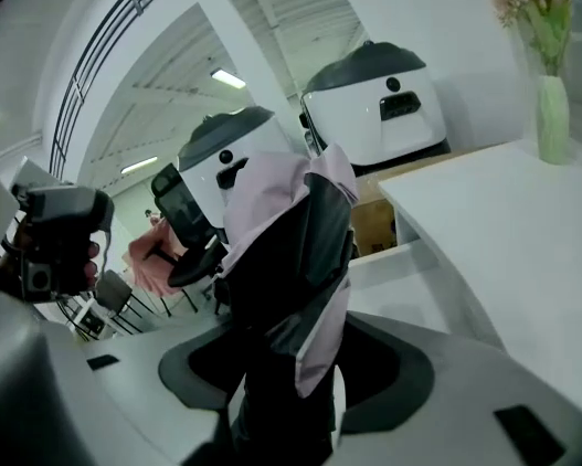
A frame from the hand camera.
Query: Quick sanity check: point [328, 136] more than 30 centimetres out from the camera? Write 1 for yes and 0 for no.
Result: 1
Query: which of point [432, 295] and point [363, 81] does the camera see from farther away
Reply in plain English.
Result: Point [363, 81] sits farther back.
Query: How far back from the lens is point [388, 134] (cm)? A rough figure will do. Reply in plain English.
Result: I'd say 49 centimetres.
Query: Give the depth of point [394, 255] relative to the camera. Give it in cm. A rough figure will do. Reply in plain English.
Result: 28 centimetres from the camera.
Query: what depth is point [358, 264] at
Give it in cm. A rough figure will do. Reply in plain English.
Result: The depth is 31 centimetres.
